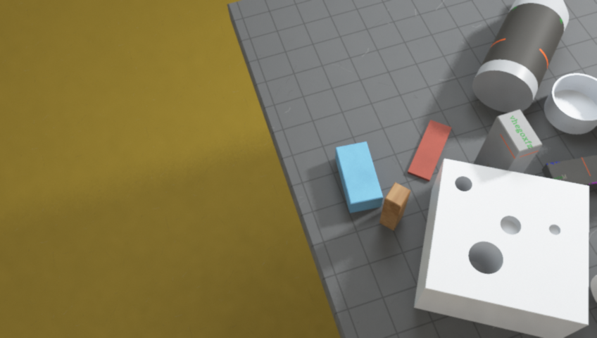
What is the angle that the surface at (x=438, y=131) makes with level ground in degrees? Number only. 0
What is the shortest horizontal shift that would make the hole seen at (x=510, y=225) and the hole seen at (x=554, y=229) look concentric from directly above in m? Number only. 0.036
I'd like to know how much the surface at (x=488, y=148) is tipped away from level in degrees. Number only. 90
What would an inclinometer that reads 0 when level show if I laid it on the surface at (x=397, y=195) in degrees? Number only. 0
